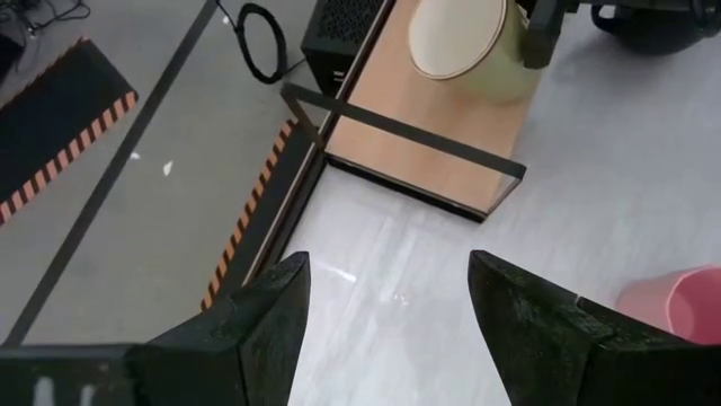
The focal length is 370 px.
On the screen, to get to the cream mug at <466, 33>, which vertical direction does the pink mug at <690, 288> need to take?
up
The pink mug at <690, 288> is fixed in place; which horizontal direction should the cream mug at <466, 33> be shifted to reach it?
right
